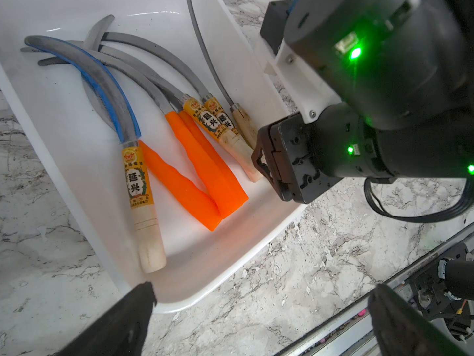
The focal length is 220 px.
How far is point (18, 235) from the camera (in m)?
0.215
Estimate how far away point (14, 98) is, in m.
0.179
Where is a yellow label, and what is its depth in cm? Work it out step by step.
Position in the image: (137, 181)
Edge pixels: (130, 147), (142, 205)
Apparent span = √((142 - 130)² + (205 - 147)²) = 59 px
True span ≈ 6.2 cm
Depth = focal length × true span / apparent span = 220 × 6.2 / 59 = 23.1 cm
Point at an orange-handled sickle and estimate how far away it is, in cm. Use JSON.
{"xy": [188, 194], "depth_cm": 26.8}
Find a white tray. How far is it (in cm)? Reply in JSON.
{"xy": [15, 2], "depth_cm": 22.8}
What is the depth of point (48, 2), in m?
0.250
